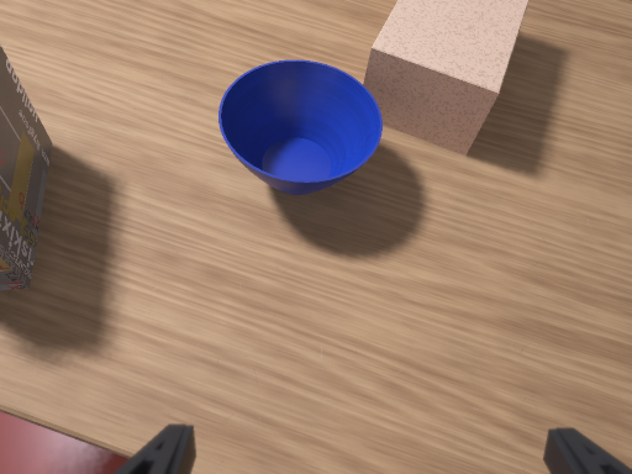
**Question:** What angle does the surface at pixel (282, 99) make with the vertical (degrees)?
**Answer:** 29

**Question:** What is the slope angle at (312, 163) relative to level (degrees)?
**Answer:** 0

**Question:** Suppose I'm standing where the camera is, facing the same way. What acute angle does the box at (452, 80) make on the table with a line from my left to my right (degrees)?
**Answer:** 67

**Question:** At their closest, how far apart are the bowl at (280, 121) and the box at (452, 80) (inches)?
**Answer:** 0.8

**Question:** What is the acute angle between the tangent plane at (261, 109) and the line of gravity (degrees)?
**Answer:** 29

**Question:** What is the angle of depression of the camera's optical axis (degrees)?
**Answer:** 59

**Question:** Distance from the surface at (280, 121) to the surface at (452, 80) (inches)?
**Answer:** 4.8

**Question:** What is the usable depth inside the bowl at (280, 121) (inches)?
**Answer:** 1.9

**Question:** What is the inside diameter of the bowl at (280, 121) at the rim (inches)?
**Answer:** 4.0

